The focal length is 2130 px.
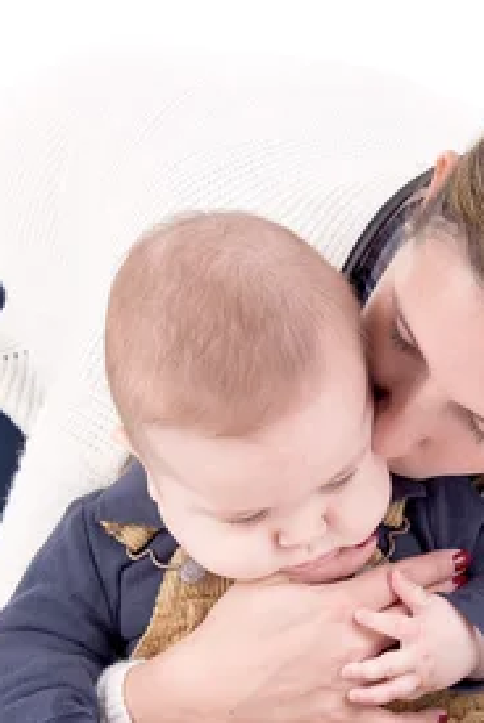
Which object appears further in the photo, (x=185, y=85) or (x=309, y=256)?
(x=185, y=85)

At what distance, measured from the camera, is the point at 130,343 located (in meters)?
2.04

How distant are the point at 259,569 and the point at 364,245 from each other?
42cm

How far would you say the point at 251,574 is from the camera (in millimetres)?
2176

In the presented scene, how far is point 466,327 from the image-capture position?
203 cm

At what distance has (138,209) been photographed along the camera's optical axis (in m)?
2.71

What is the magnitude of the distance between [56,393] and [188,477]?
2.12ft

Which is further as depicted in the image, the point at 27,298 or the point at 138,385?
the point at 27,298

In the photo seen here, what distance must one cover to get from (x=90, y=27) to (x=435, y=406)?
2243 mm

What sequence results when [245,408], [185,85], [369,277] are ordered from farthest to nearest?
[185,85]
[369,277]
[245,408]

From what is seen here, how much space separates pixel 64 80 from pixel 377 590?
1182mm

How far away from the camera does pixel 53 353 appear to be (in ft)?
10.1

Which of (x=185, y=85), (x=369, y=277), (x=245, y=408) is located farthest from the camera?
(x=185, y=85)

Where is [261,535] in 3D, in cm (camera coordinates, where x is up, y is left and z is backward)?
(-17, -2, -212)

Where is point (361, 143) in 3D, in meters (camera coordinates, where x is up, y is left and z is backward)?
(0.28, -0.15, -2.71)

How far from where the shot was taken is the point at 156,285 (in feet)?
6.64

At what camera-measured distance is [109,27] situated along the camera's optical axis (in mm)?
4139

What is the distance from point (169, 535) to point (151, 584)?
68 mm

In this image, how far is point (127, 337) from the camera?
204 centimetres

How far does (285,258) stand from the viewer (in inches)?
79.7

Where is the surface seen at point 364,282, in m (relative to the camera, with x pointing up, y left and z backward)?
(0.09, -0.13, -2.35)

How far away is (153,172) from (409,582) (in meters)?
0.79

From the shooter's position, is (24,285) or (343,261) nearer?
(343,261)
